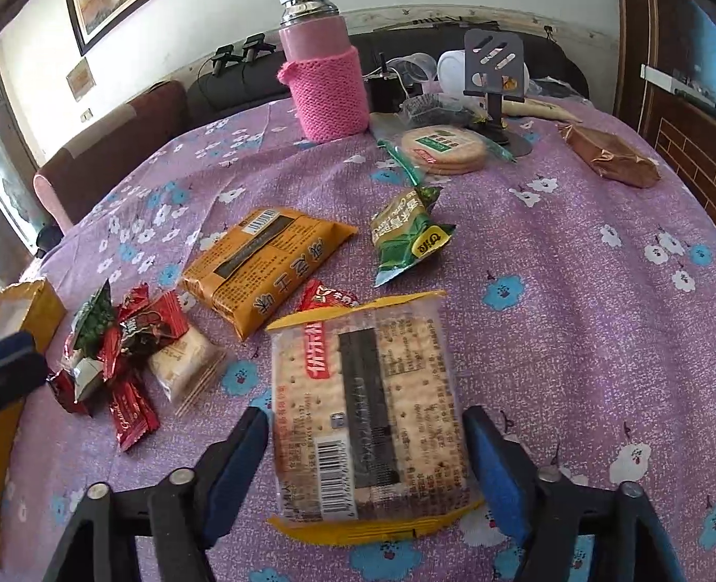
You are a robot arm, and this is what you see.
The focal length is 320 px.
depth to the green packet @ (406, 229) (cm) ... 17.1
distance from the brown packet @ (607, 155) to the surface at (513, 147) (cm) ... 9.8
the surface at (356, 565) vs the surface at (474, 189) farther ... surface at (474, 189)
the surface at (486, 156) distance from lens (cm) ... 24.2
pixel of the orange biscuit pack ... (261, 265)
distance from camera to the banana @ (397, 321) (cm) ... Not visible.
